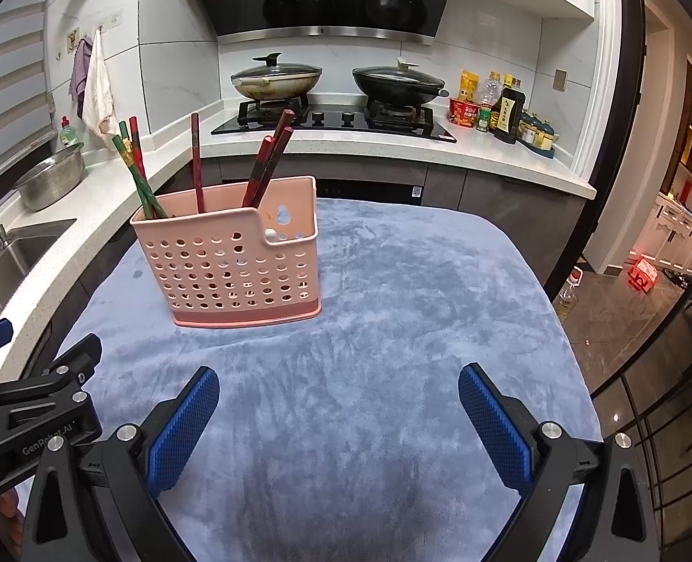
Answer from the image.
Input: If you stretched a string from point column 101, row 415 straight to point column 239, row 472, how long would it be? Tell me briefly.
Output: About 6.9 inches apart.
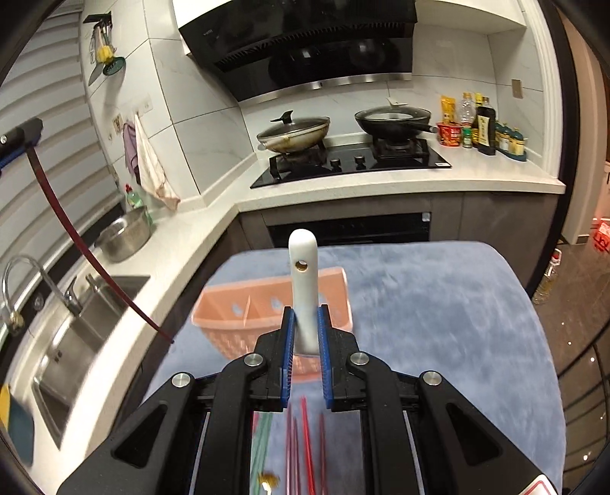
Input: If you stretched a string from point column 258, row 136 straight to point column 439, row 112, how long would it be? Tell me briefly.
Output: About 37.0 inches apart.
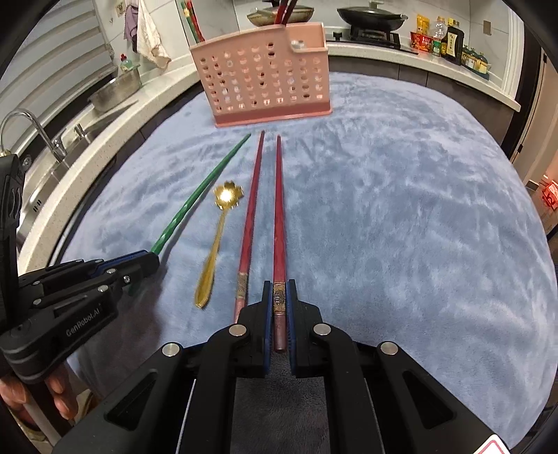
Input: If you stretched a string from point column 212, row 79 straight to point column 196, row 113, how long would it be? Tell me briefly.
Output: About 6.3 inches apart.
